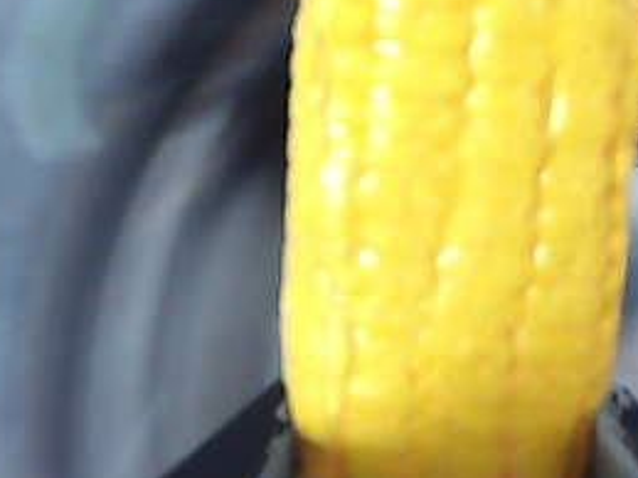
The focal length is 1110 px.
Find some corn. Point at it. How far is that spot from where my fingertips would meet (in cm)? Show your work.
Where the fingertips would meet: at (457, 408), depth ≈ 13.4 cm
Corn: at (469, 62), depth ≈ 10.6 cm
Forward = object depth - fingertip depth = 10.6 - 13.4 = -2.8 cm
Right of the fingertips ≈ 0.1 cm
Down from the fingertips ≈ -3.8 cm
Straight-line distance = √(forward² + right² + down²) = √((-2.8)² + 0.1² + (-3.8)²) = 4.7 cm
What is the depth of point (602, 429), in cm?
11.0
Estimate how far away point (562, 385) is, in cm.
11.2
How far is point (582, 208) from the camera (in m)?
0.110
